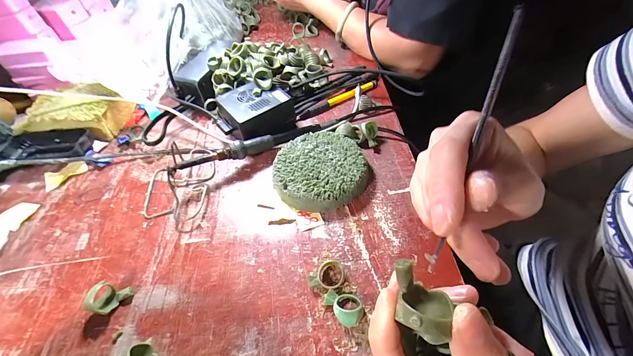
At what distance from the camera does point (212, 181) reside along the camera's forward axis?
0.334 metres

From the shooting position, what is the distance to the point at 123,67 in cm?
47.7

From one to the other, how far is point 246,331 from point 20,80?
525 mm

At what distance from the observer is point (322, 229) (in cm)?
27.7

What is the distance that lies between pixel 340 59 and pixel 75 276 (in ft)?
1.546

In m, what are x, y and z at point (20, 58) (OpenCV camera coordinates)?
(-0.437, -0.176, 0.410)

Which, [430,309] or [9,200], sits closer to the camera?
[430,309]

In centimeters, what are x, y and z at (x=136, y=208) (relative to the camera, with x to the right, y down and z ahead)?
(-20.5, 3.4, 31.4)

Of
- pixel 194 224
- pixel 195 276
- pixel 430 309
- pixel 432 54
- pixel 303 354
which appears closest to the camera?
pixel 430 309

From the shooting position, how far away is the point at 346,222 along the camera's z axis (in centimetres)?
27.9

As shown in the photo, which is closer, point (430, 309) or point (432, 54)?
point (430, 309)

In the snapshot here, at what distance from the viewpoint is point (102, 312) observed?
0.232m

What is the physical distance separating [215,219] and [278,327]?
13.1 cm

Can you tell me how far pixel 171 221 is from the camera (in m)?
0.299

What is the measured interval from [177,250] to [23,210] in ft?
0.689

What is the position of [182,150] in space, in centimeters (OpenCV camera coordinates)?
(-18.1, -3.7, 37.3)

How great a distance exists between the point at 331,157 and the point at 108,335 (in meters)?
0.254

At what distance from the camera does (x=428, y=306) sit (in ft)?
0.401

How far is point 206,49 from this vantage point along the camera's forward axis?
462mm

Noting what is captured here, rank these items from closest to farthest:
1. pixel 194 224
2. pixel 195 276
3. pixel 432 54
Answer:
pixel 195 276 → pixel 194 224 → pixel 432 54

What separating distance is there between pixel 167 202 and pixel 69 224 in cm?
10.6

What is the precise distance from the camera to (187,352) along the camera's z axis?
215 millimetres

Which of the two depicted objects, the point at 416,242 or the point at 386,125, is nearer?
the point at 416,242
